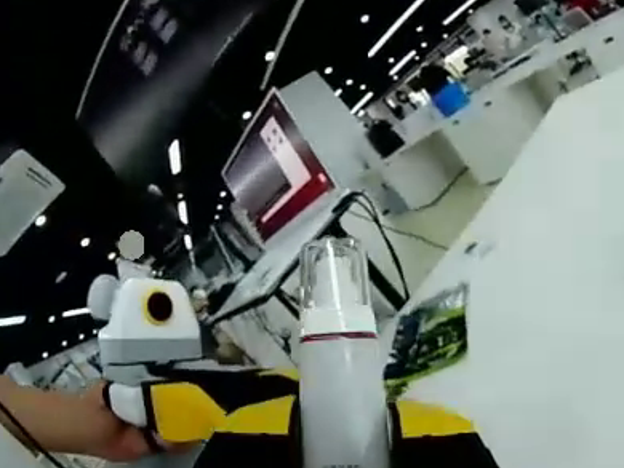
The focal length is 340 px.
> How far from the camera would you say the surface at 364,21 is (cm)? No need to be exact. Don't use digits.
four hundred thirty-three centimetres
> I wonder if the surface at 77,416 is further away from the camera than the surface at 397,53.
no
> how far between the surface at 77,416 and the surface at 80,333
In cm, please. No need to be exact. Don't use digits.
six hundred centimetres
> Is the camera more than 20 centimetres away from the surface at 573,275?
yes
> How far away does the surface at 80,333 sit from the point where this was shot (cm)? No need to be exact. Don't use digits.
four hundred sixty-one centimetres
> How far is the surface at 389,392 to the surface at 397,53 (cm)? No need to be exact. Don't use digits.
five hundred ninety-six centimetres
